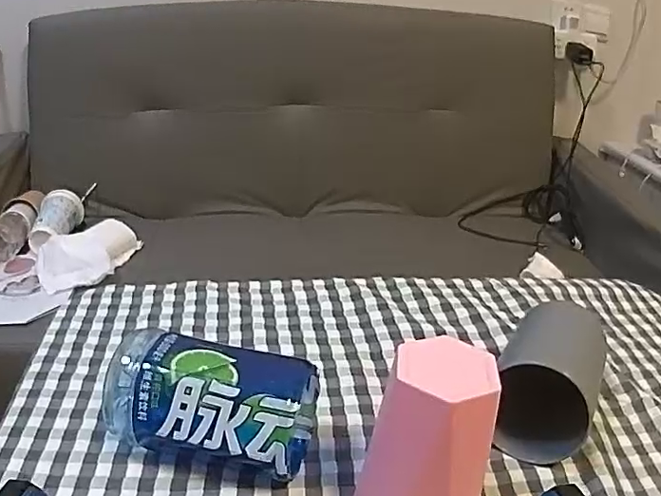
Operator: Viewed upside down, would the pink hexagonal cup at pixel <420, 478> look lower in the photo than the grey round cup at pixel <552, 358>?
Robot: No
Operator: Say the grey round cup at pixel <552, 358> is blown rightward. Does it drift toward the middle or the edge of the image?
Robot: The edge
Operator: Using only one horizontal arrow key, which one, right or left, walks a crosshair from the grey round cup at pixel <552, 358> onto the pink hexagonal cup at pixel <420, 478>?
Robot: Left
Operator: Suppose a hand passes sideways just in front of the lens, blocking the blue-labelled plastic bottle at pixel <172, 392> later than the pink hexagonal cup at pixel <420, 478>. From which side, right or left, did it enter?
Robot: Right
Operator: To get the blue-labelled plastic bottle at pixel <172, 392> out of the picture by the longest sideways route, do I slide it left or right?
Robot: Right
